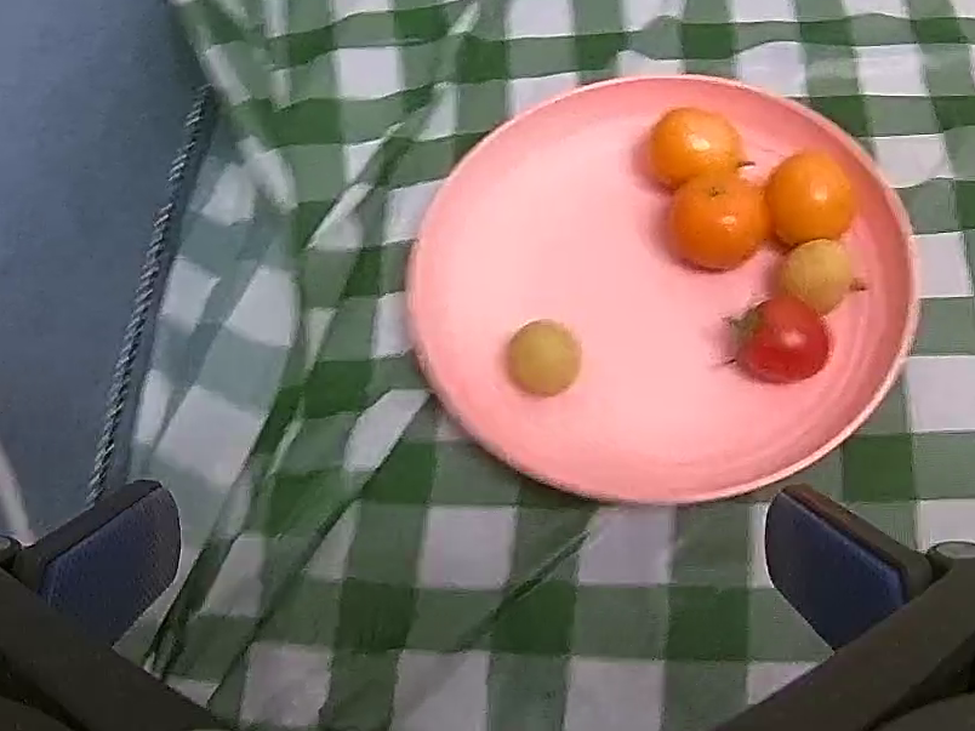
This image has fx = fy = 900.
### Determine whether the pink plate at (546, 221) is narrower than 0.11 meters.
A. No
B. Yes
A

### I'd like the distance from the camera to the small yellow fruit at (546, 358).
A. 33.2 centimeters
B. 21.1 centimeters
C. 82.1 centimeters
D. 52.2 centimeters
A

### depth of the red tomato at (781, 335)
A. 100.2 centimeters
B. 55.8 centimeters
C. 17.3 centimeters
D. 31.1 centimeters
D

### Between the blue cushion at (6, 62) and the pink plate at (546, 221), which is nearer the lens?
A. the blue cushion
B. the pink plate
A

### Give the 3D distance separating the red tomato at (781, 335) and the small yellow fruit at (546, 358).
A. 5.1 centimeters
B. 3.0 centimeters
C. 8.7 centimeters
C

